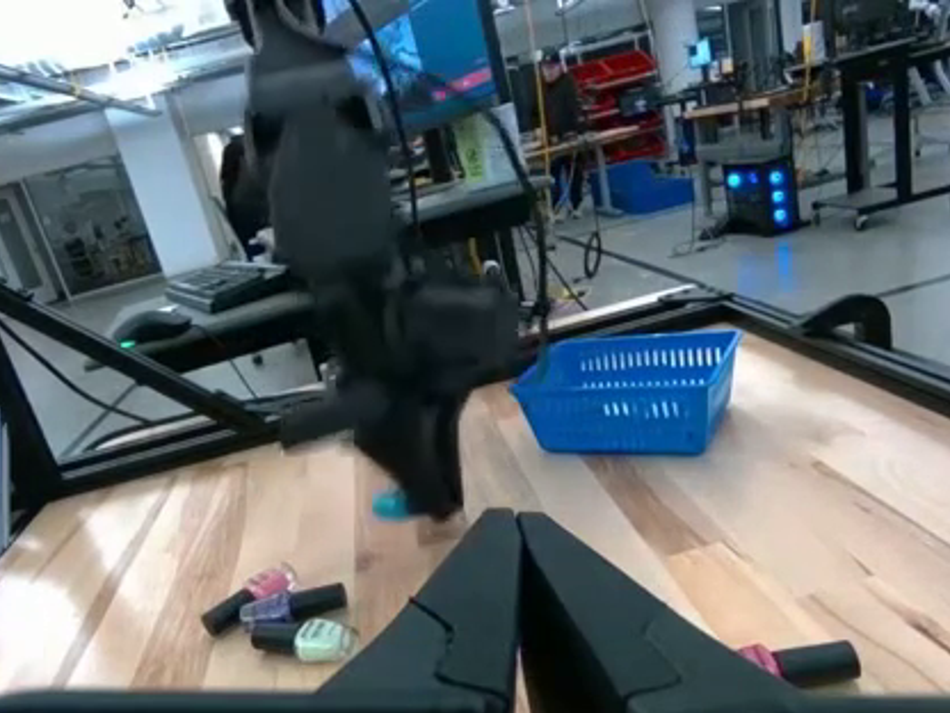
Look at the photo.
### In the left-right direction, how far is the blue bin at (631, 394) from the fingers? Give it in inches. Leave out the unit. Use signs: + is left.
-4.6

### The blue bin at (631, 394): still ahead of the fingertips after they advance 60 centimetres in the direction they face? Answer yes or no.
no

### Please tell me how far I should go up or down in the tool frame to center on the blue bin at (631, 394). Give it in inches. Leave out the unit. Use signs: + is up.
-4.5

